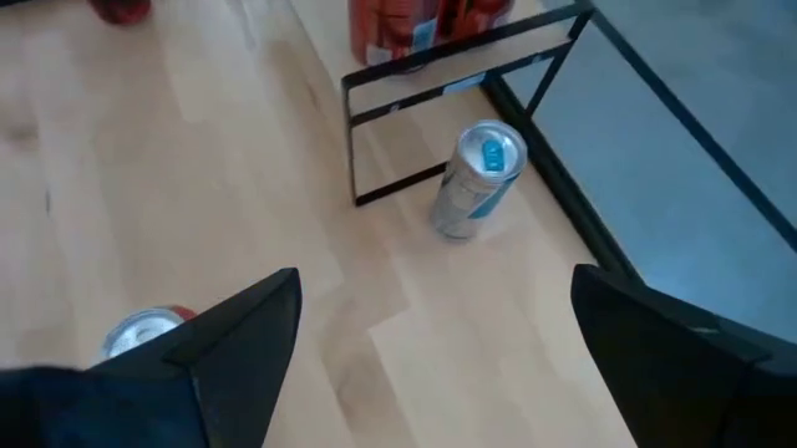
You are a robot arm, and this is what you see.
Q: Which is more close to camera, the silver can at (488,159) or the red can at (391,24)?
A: The red can.
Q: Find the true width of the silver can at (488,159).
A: Looks like 4.9 cm.
